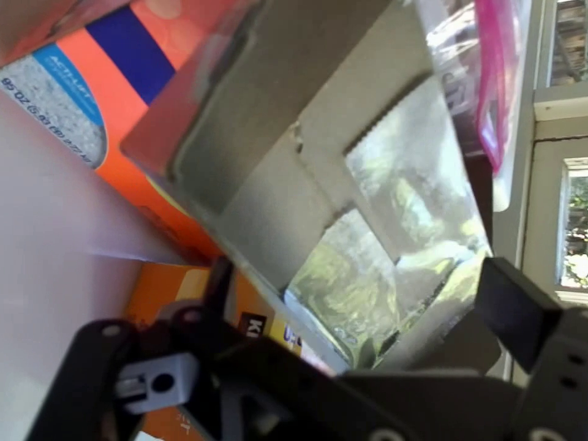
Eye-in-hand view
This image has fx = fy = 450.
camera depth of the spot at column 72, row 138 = 26.0 cm
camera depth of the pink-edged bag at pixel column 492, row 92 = 21.8 cm
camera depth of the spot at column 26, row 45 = 23.2 cm
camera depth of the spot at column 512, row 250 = 74.2 cm
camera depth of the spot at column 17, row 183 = 25.1 cm
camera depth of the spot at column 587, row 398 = 8.2 cm
